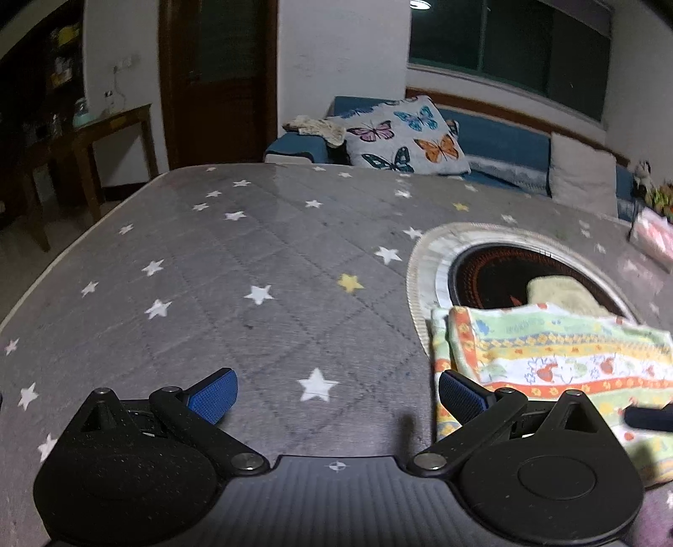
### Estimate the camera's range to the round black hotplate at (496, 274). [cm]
29.9 centimetres

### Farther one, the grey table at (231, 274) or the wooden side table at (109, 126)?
The wooden side table

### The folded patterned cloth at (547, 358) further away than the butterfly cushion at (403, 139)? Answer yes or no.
No

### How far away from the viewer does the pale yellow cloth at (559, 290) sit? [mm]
267 millimetres

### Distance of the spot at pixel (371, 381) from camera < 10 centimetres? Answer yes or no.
No

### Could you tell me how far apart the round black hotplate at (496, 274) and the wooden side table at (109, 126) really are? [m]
2.138 metres

